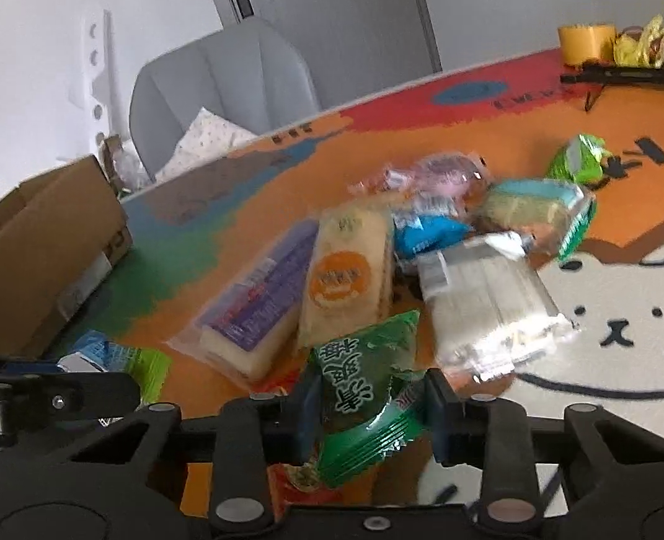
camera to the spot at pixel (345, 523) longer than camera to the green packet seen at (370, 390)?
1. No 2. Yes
1
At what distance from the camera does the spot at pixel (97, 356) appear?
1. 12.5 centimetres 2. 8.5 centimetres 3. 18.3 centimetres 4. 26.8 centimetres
3
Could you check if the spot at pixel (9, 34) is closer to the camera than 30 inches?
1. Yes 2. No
2
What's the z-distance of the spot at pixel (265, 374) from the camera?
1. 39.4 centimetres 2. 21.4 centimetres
2
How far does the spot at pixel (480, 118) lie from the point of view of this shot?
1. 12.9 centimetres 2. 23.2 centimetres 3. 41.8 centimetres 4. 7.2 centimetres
3
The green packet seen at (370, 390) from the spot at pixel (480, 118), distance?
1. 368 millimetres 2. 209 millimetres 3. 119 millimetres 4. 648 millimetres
1
